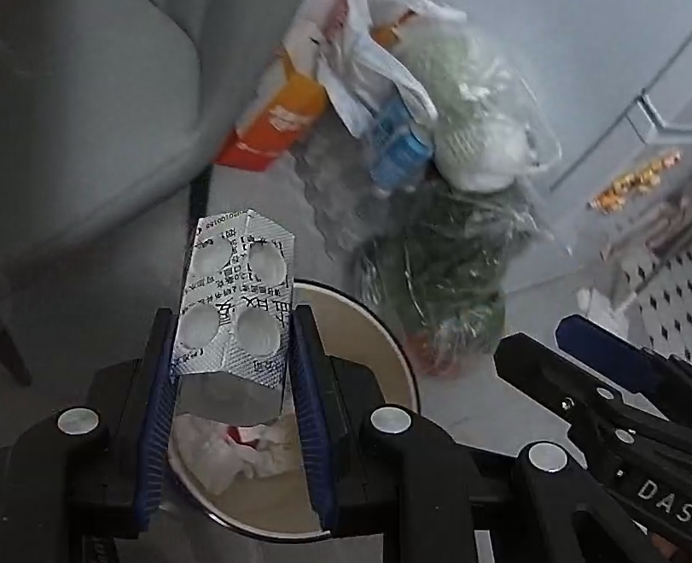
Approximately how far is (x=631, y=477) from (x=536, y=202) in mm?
729

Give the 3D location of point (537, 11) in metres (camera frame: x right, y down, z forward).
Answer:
(0.342, -0.420, 0.749)

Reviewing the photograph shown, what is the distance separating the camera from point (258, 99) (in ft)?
2.960

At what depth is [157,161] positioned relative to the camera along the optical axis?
0.470 m

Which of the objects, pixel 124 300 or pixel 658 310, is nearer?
pixel 124 300

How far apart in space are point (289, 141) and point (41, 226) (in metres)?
0.643

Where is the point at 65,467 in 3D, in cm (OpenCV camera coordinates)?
(-3.8, 2.9, 6.5)

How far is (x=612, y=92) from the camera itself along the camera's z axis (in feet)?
2.223

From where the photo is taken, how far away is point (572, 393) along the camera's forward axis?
0.552ft

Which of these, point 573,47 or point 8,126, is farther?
point 573,47

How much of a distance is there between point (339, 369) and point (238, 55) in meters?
0.417

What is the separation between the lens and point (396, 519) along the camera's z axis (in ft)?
0.240

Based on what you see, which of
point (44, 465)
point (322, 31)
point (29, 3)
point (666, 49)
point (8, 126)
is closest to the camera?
point (44, 465)

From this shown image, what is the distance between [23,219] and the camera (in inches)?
15.51

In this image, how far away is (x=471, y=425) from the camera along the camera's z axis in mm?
1035

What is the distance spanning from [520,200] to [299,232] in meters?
0.449

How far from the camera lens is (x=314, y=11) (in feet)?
3.050
